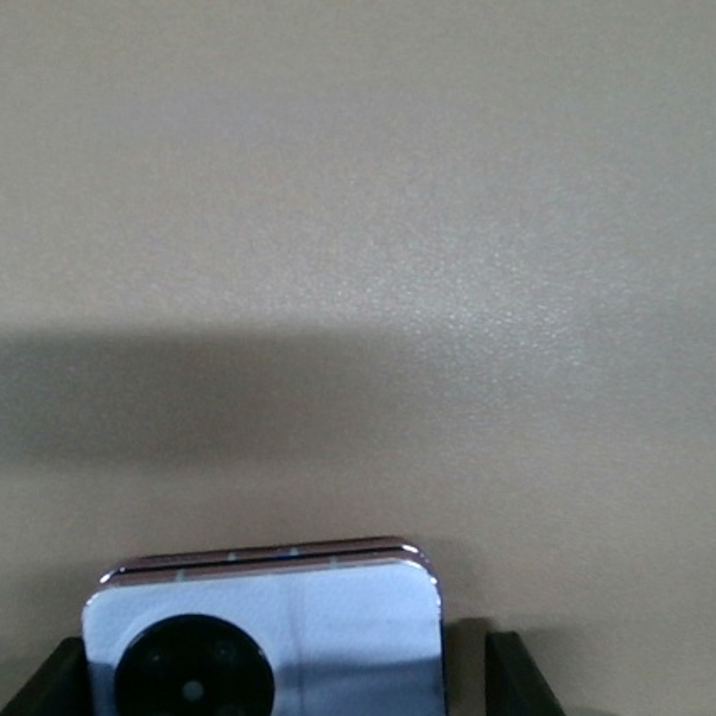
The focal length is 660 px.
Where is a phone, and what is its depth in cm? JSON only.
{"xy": [267, 679], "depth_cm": 13.4}
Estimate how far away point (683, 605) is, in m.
0.151
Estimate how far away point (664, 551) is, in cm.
15.0
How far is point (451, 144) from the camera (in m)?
0.141
